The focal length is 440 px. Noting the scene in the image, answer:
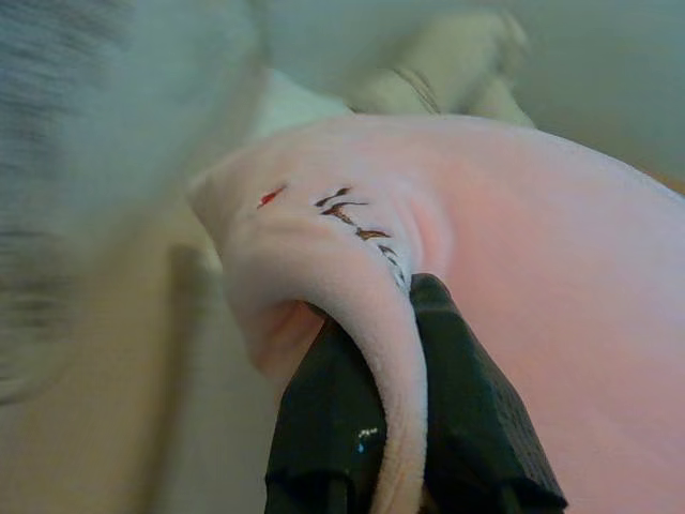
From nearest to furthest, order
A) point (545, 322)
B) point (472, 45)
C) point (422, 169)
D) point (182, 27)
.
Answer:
point (545, 322), point (422, 169), point (182, 27), point (472, 45)

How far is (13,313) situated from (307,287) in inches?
6.83

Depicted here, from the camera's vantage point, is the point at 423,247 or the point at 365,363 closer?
the point at 365,363

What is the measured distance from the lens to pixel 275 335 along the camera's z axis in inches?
3.81

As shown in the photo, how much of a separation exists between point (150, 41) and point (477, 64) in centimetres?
88.1

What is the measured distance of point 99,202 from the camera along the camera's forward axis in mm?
249

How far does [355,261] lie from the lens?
6.8cm

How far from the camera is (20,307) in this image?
7.27 inches

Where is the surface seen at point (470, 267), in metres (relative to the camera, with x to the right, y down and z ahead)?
(0.033, 0.002, 0.116)

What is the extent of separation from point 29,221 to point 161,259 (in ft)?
0.454

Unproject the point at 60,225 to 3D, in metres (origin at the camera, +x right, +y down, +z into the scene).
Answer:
(-0.139, -0.016, 0.211)

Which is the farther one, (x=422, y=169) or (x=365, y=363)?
(x=422, y=169)

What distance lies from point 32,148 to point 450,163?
175 mm

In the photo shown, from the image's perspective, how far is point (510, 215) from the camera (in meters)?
0.129

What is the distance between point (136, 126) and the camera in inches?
11.68

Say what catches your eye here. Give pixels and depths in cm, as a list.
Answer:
- pink fabric (396, 322): 6.2 cm

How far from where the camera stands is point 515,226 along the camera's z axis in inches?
4.97

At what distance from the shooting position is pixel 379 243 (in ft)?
0.252
